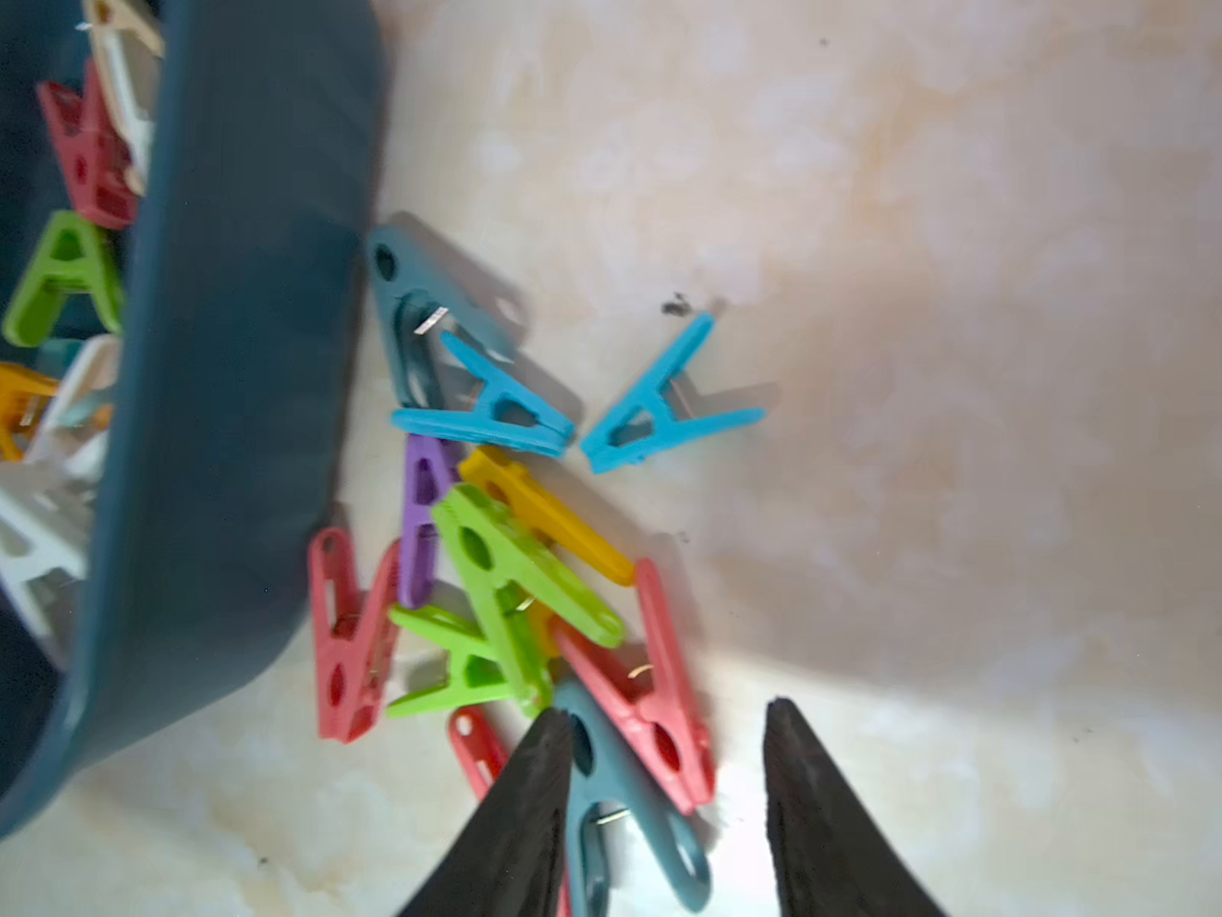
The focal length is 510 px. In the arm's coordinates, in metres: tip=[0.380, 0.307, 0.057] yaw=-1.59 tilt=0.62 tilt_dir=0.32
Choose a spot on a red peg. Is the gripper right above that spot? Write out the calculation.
Red peg: at (662, 715)
Where the gripper would land: (711, 671)
Gap right in the picture ≈ -0.011 m
Gap up in the picture ≈ -0.007 m
Picture right, in the arm's axes = (cos(yaw), sin(yaw)) = (cos(-1.59), sin(-1.59)) = (-0.019, -1.000)
Picture up, in the arm's axes = (-sin(yaw), cos(yaw)) = (1.000, -0.019)
Move = gap right * picture right + gap up * picture up = -0.011 * (-0.019, -1.000) + (-0.007) * (1.000, -0.019) = (-0.007, 0.011) m
Target = tip + move = (0.380, 0.307) + (-0.007, 0.011) = (0.373, 0.318) m
Distance to move = sqrt((-0.007)^2 + 0.011^2) = 0.013 m
Lined up (within 0.02 m)? 0.013 < 0.02, so yes
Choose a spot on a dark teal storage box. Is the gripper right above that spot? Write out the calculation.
Dark teal storage box: at (244, 380)
Where the gripper would land: (711, 671)
Gap right in the picture ≈ -0.103 m
Gap up in the picture ≈ 0.067 m
Picture right, in the arm's axes = (cos(yaw), sin(yaw)) = (cos(-1.59), sin(-1.59)) = (-0.019, -1.000)
Picture up, in the arm's axes = (-sin(yaw), cos(yaw)) = (1.000, -0.019)
Move = gap right * picture right + gap up * picture up = -0.103 * (-0.019, -1.000) + 0.067 * (1.000, -0.019) = (0.069, 0.102) m
Target = tip + move = (0.380, 0.307) + (0.069, 0.102) = (0.449, 0.409) m
Distance to move = sqrt(0.069^2 + 0.102^2) = 0.123 m
Lined up (within 0.02 m)? 0.123 >= 0.02, so no
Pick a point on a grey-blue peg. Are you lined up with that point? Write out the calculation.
Grey-blue peg: at (625, 801)
Where the gripper would land: (711, 671)
Gap right in the picture ≈ -0.019 m
Gap up in the picture ≈ -0.026 m
Picture right, in the arm's axes = (cos(yaw), sin(yaw)) = (cos(-1.59), sin(-1.59)) = (-0.019, -1.000)
Picture up, in the arm's axes = (-sin(yaw), cos(yaw)) = (1.000, -0.019)
Move = gap right * picture right + gap up * picture up = -0.019 * (-0.019, -1.000) + (-0.026) * (1.000, -0.019) = (-0.026, 0.019) m
Target = tip + move = (0.380, 0.307) + (-0.026, 0.019) = (0.354, 0.326) m
Distance to move = sqrt((-0.026)^2 + 0.019^2) = 0.032 m
Lined up (within 0.02 m)? 0.032 >= 0.02, so no
